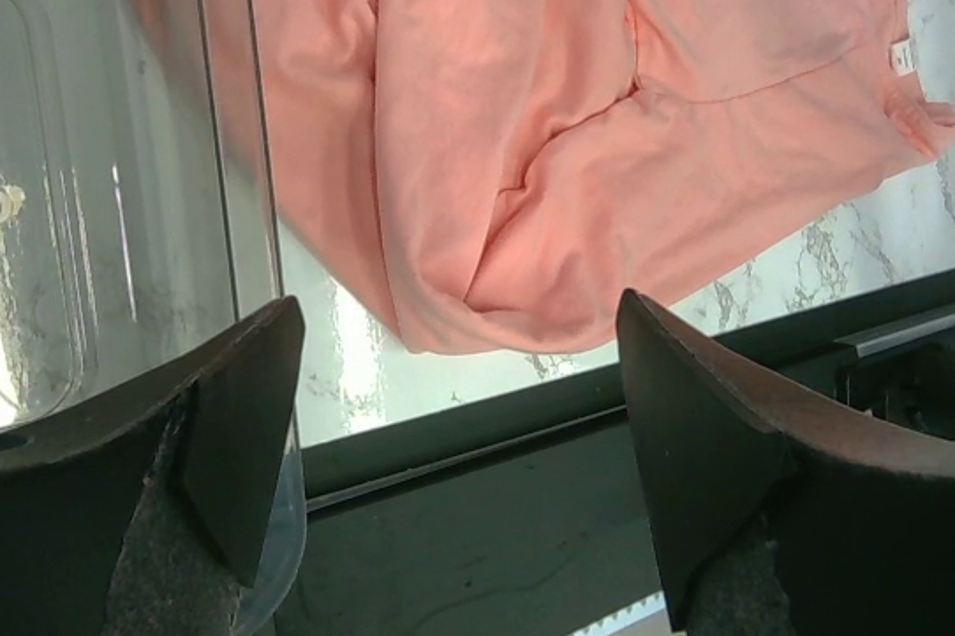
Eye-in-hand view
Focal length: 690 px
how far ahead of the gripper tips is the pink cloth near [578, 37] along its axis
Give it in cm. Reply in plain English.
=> The forward offset of the pink cloth near [578, 37] from the gripper's fingertips along the tool axis is 23.2 cm.
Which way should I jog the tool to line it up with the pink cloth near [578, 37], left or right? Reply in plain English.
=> In this image, the pink cloth near [578, 37] sits on the gripper's right.
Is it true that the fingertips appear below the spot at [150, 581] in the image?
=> No.
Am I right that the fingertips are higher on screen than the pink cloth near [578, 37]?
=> No.
